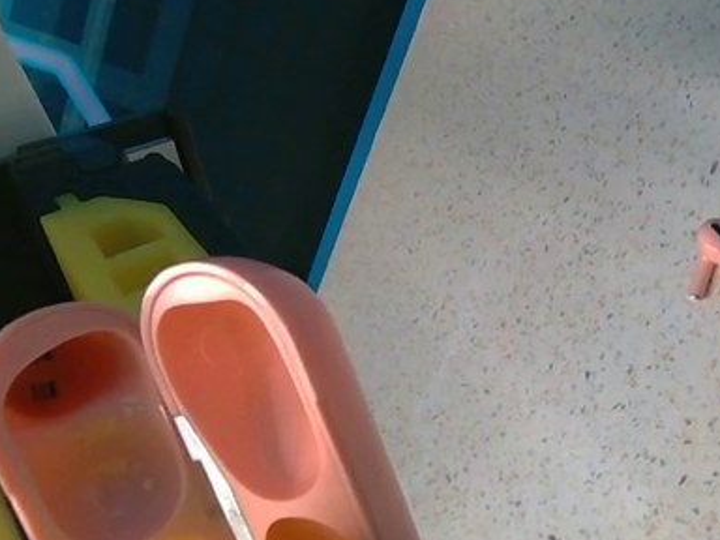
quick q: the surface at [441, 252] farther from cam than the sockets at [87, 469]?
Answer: Yes
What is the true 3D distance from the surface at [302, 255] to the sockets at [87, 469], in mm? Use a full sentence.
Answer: Between the surface at [302, 255] and the sockets at [87, 469], the distance is 671 millimeters.
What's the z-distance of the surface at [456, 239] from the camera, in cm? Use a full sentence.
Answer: The estimated depth of the surface at [456, 239] from the camera is 47.2 centimeters.
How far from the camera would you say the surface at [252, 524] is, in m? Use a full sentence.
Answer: The surface at [252, 524] sits 0.090 meters from the camera.
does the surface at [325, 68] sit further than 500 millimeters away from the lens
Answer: Yes
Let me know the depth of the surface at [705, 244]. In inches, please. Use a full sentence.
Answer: From the viewpoint of this photo, the surface at [705, 244] is 10.3 inches away.
